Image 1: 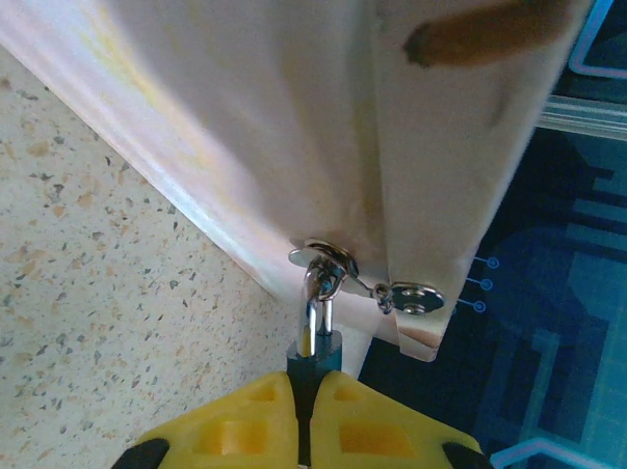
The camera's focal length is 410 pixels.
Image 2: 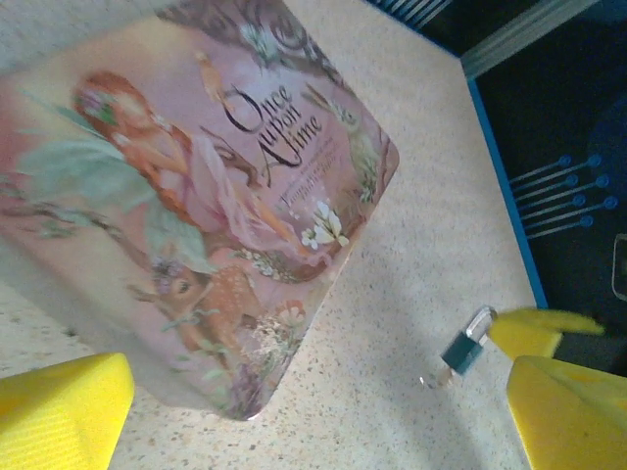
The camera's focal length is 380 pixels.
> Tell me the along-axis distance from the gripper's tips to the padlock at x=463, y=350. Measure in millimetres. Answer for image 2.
About 125 millimeters along the axis.
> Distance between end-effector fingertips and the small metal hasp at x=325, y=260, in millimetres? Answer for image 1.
Around 32 millimeters, I'd say.
